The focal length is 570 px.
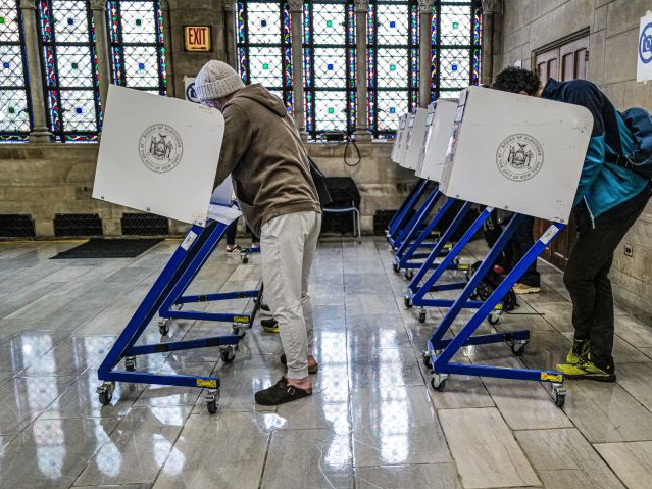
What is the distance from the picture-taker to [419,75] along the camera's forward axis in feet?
22.9

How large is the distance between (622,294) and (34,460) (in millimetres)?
3637

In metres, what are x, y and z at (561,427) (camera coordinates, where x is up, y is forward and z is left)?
(-0.75, 2.32, -0.97)

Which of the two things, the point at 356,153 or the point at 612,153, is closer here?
the point at 612,153

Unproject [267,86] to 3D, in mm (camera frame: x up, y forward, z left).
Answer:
(1958, 7064, 719)

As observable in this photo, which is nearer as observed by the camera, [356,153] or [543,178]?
[543,178]

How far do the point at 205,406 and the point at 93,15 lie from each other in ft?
18.9

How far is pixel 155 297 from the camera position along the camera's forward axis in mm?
2564

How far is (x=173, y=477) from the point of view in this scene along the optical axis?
80.8 inches

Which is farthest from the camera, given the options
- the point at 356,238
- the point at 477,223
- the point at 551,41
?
the point at 356,238

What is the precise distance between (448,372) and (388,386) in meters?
0.30

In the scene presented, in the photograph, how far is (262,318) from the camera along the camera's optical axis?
3.70m

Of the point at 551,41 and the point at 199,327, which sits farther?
the point at 551,41

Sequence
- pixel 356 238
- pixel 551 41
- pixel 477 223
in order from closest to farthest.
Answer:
pixel 477 223
pixel 551 41
pixel 356 238

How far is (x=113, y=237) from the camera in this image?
701 cm

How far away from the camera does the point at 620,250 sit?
3948mm

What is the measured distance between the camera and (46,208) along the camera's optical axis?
6902 millimetres

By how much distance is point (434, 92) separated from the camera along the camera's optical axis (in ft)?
23.3

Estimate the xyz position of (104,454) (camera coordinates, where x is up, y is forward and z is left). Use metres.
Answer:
(-0.81, 2.20, 0.85)

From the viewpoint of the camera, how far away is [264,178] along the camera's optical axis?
2.46m

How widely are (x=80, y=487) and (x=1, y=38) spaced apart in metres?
6.65

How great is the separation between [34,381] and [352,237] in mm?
4332

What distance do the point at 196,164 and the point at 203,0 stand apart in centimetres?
489
